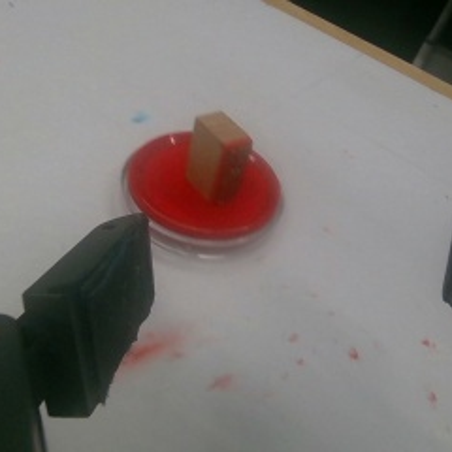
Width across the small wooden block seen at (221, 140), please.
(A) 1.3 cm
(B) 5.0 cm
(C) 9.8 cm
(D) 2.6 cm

(D)

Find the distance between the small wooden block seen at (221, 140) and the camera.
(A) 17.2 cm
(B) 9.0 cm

(A)

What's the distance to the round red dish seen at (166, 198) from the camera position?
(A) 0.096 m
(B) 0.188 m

(B)

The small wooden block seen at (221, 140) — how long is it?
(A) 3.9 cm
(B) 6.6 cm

(A)

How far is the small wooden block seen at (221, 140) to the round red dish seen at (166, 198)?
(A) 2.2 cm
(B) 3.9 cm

(B)

